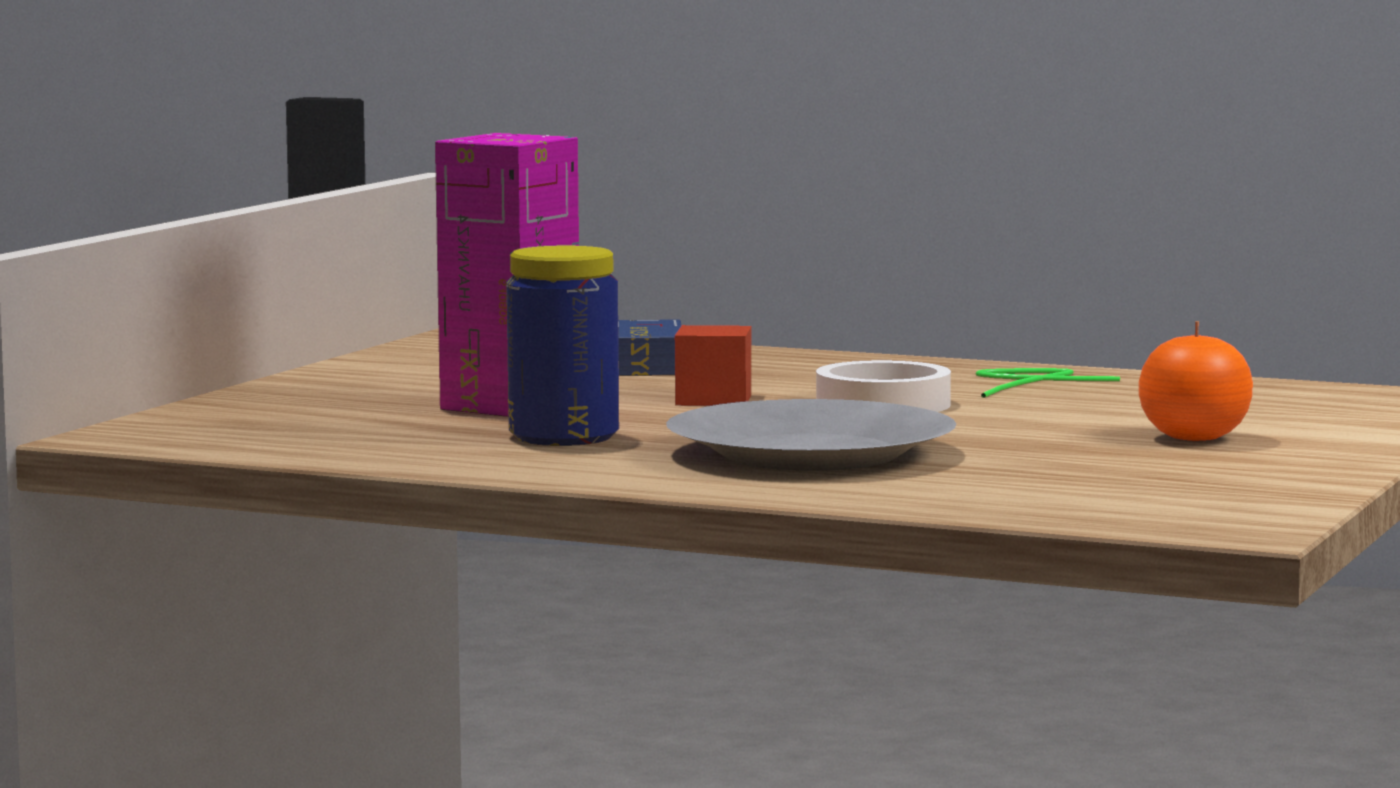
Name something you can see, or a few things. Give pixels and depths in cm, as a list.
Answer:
- box (647, 347): 243.2 cm
- jar (562, 346): 213.8 cm

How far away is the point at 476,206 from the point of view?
2253 mm

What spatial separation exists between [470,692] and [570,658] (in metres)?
0.24

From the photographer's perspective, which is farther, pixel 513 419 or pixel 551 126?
pixel 551 126

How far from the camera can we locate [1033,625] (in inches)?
202.30

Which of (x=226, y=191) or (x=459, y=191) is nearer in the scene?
(x=459, y=191)

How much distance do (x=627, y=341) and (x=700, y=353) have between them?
0.14 meters

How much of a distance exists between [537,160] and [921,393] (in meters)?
0.31

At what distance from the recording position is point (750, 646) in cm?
501.4

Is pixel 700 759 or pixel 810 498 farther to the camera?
pixel 700 759

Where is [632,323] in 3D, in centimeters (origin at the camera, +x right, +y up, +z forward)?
(-5.1, 5.4, 249.8)

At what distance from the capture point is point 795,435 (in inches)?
85.27

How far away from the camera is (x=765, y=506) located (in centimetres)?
195.5

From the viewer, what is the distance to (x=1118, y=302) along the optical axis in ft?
17.78

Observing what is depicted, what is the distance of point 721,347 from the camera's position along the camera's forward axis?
7.534ft

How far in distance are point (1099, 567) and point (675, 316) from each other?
3.78 metres

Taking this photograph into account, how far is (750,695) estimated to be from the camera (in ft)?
15.51

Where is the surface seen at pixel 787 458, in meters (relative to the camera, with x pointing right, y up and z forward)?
(0.055, -0.040, 2.053)
